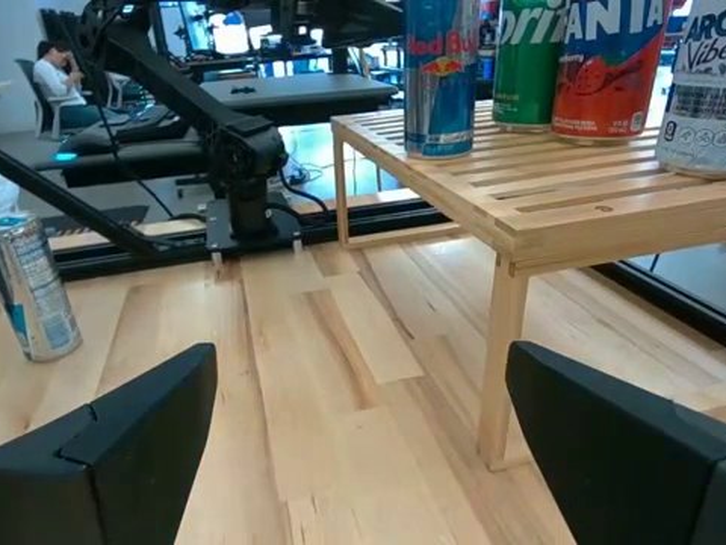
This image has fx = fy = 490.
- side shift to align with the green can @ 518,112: right by 0.159 m
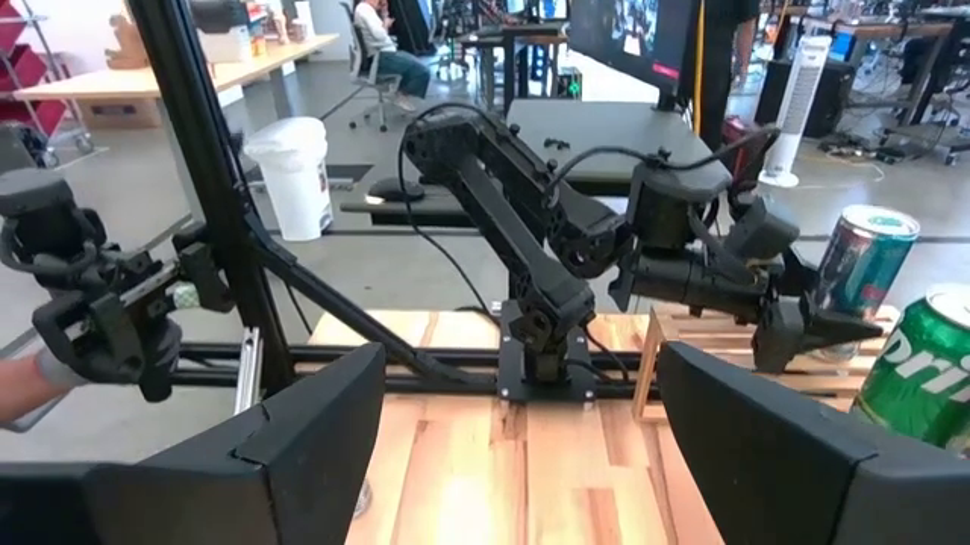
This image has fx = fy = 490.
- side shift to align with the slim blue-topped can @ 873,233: right by 0.295 m
